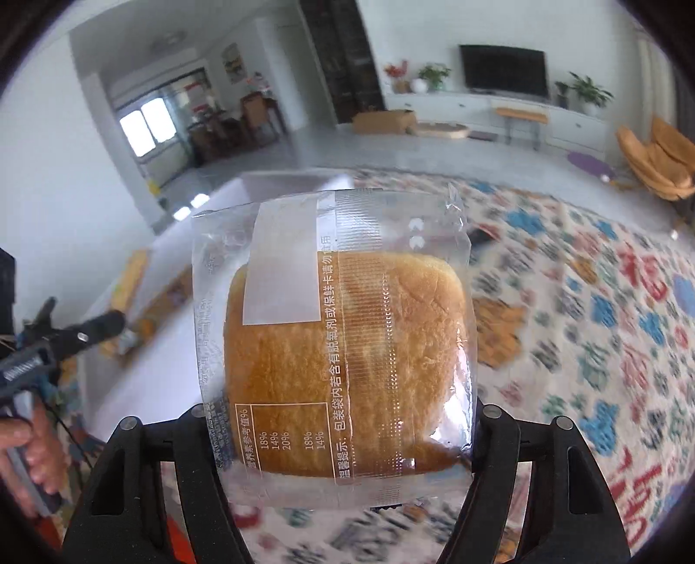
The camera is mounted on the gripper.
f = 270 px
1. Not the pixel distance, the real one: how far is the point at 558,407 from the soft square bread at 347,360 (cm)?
24.0
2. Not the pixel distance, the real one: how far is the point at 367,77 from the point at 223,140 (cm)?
274.3
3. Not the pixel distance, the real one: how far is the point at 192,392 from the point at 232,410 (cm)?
29.4
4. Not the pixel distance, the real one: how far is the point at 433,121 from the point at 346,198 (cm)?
300.3
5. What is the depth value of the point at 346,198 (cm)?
8.2
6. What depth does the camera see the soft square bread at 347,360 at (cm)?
6.8
